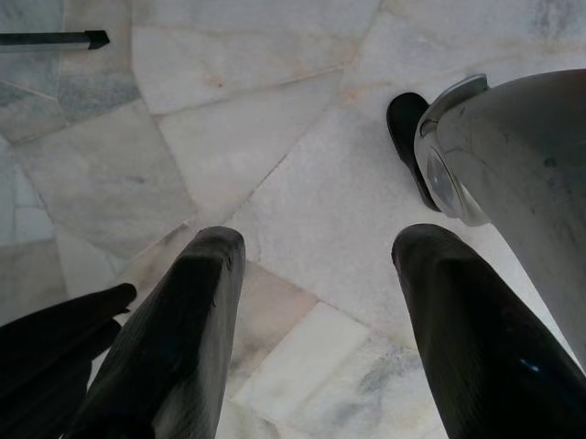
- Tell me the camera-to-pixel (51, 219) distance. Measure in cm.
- Approximately 75.9 cm
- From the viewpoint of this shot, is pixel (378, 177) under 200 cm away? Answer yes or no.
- Yes
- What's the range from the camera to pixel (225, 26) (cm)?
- Approximately 60.7 cm
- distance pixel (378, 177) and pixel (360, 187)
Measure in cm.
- Approximately 3.4 cm
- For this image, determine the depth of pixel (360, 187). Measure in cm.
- Approximately 63.0 cm
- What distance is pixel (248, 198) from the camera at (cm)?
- Approximately 66.4 cm
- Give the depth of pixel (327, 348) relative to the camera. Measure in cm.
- Approximately 70.2 cm
